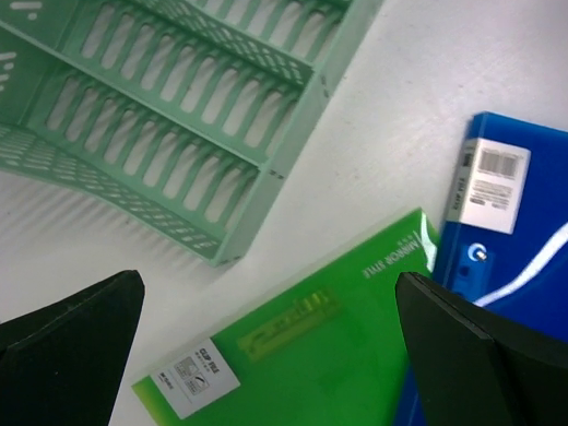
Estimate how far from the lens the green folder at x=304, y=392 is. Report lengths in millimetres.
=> Maybe 375 millimetres.
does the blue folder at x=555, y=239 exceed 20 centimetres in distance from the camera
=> yep
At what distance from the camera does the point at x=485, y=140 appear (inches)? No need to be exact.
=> I'd say 13 inches.
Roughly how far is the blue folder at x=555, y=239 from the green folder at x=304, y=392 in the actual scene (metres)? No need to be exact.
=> That's roughly 0.25 metres.
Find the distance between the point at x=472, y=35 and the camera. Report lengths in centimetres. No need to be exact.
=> The camera is 37 centimetres from the point at x=472, y=35.
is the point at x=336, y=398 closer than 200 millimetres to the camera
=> nope
